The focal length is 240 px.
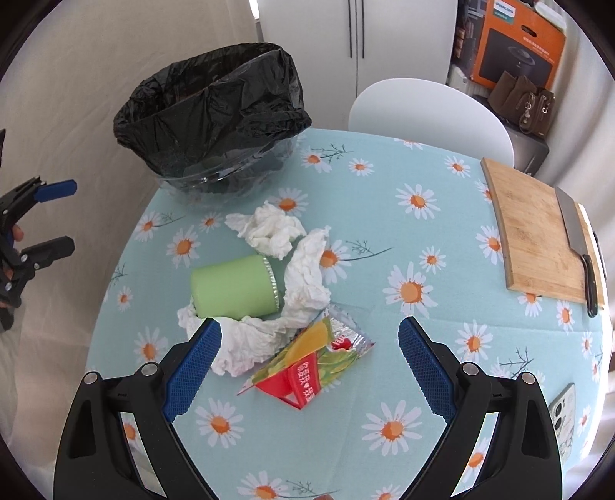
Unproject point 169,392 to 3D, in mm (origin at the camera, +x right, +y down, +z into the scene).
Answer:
(-46, 46, 60)

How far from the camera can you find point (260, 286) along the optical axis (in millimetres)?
229

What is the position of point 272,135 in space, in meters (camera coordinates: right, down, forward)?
(-0.038, -0.133, 0.238)

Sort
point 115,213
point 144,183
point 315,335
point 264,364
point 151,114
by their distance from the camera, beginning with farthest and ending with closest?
point 144,183 > point 115,213 > point 151,114 > point 264,364 > point 315,335

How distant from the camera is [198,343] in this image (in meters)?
0.09

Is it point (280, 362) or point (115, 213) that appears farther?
point (115, 213)

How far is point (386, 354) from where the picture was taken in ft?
0.73

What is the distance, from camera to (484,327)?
215mm

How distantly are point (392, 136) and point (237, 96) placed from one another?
0.39 meters

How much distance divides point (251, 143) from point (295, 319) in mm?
186

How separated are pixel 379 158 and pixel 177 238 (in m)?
0.34

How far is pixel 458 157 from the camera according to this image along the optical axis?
341 millimetres

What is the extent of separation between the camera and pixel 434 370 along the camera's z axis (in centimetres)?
7.2

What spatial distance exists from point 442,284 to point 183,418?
0.35 m

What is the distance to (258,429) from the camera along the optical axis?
0.20m

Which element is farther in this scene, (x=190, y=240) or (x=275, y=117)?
(x=190, y=240)

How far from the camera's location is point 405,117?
413mm

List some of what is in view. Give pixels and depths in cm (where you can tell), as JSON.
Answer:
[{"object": "counter", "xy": [384, 238], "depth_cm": 28.2}, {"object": "smooth wooden board", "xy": [537, 238]}, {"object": "tissues", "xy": [276, 230], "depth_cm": 26.4}]
